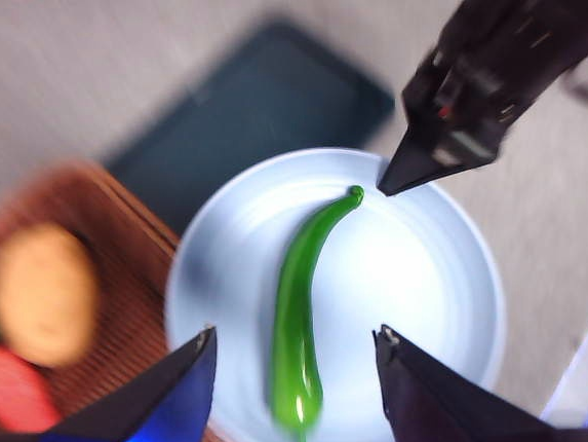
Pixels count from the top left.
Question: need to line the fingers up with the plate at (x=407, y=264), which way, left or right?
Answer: Right

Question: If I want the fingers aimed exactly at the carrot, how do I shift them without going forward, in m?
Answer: Left by 0.193 m and down by 0.117 m

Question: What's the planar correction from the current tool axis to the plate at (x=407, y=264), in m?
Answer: Right by 0.083 m and down by 0.063 m

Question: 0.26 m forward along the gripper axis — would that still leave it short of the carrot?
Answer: Nope

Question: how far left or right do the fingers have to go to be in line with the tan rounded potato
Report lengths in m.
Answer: Left by 0.165 m

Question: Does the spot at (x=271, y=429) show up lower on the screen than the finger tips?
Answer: Yep

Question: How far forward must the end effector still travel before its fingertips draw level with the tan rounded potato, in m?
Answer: 0.159 m

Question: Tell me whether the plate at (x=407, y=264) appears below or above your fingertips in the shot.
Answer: Above

